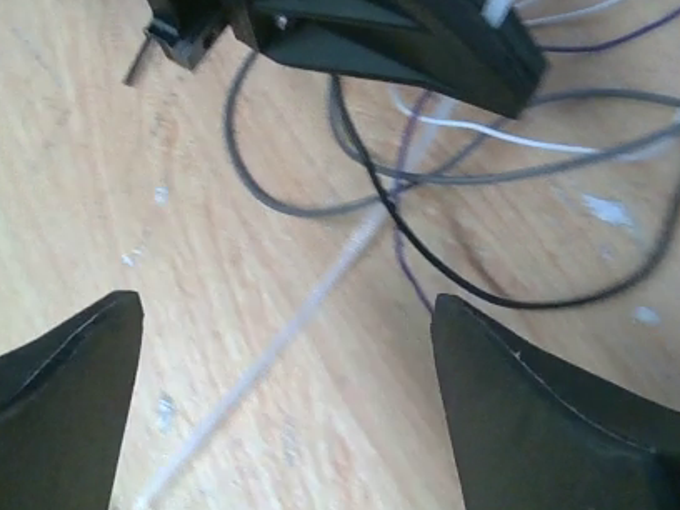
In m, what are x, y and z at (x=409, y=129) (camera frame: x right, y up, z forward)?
(0.025, 0.046, 0.242)

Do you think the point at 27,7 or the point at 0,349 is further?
the point at 27,7

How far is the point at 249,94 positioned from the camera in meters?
0.264

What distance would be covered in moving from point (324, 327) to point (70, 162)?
0.139m

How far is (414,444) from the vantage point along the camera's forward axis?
21.6 cm

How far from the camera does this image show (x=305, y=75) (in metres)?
0.258

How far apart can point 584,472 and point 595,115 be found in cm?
17.8

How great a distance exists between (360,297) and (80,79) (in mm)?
168

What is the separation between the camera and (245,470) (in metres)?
0.228

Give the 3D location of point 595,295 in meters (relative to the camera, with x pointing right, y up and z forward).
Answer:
(0.081, -0.013, 0.212)

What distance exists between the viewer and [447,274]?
0.738 ft

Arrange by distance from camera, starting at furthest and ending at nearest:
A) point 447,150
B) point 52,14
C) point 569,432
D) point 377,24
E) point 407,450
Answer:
point 52,14
point 447,150
point 407,450
point 377,24
point 569,432

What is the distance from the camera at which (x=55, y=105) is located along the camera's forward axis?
11.40 inches

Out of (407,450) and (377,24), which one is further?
(407,450)

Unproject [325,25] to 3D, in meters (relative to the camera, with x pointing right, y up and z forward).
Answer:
(-0.004, 0.066, 0.187)

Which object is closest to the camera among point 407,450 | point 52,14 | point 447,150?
point 407,450

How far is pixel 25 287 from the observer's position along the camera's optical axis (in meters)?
0.270

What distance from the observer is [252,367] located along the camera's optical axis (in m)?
0.236

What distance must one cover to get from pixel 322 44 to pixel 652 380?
0.141 m

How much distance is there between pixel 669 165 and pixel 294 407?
5.82 inches

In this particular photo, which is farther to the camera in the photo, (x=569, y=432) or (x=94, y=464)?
(x=94, y=464)

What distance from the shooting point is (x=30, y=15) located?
30.8 centimetres
